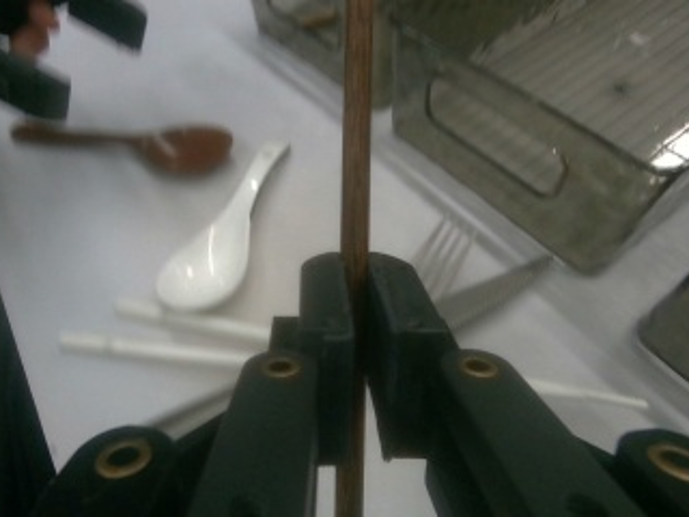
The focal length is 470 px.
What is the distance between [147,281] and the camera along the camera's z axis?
255 mm

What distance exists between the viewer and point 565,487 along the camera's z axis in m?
0.046

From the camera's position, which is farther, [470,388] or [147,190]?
[147,190]

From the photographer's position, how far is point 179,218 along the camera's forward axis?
27.8 centimetres

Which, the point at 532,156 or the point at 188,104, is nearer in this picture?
the point at 532,156

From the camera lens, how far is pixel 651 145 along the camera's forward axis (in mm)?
281

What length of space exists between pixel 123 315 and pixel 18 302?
68 millimetres

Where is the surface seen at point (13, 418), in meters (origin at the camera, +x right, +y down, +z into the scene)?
(-0.211, 0.103, 0.283)

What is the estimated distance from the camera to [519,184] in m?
0.236

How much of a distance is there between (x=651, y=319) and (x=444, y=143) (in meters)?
0.131

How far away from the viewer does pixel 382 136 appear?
11.93 inches

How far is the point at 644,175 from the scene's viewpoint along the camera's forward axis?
182 millimetres

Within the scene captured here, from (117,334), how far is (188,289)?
0.046m

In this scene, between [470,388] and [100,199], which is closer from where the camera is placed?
[470,388]

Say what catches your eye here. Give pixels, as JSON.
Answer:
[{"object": "stick", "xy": [356, 130]}]

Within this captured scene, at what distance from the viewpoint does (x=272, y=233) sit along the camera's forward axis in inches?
10.53

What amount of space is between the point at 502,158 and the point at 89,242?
23.8 cm

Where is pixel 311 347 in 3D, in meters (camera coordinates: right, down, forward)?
(-0.005, 0.013, 0.066)
